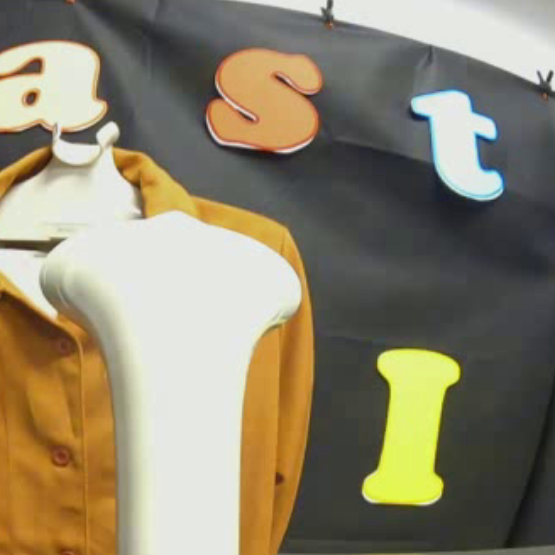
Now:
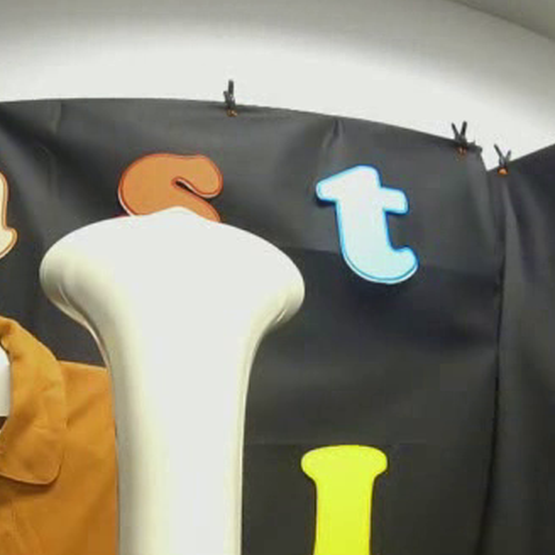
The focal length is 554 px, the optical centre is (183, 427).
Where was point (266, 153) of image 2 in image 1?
[364, 63]
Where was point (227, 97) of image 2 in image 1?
[325, 12]
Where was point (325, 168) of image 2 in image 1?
[420, 86]
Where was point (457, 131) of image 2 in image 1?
[543, 78]
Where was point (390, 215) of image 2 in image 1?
[480, 139]
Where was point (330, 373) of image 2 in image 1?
[414, 277]
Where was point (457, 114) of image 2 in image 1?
[544, 63]
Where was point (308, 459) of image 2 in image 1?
[385, 359]
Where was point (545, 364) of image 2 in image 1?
out of view
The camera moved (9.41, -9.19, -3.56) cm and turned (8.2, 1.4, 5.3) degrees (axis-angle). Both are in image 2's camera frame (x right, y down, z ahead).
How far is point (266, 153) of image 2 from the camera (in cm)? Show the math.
Same point in image 1: (364, 63)
Lens distortion: too large to triangulate
Estimated depth ~ 93.7 cm
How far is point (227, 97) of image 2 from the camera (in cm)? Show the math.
Same point in image 1: (325, 12)
Lens distortion: too large to triangulate
Estimated depth ~ 94.7 cm
